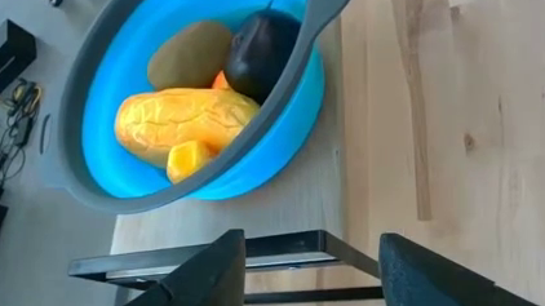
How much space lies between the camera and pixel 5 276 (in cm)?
218.7

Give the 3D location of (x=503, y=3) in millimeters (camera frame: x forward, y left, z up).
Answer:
(400, -219, 142)

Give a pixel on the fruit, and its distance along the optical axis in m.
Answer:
(196, 120), 0.247 m

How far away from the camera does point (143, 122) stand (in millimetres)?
263

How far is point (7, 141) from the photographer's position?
9.054 ft

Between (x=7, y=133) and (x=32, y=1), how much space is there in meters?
1.174

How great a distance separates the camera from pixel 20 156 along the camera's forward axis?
262.4cm

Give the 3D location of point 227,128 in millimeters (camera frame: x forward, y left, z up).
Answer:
(241, 25, 14)

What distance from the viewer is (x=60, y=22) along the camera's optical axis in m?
2.935

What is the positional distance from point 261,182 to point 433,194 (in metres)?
0.182

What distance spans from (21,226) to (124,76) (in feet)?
7.887

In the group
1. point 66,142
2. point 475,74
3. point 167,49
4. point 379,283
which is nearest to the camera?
point 66,142

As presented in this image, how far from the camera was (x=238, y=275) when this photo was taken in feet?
0.301

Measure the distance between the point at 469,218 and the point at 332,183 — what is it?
0.157m

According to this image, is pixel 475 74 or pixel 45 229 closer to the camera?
pixel 475 74

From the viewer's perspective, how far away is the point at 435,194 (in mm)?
360

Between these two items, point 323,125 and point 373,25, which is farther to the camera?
point 373,25

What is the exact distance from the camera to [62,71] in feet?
8.591
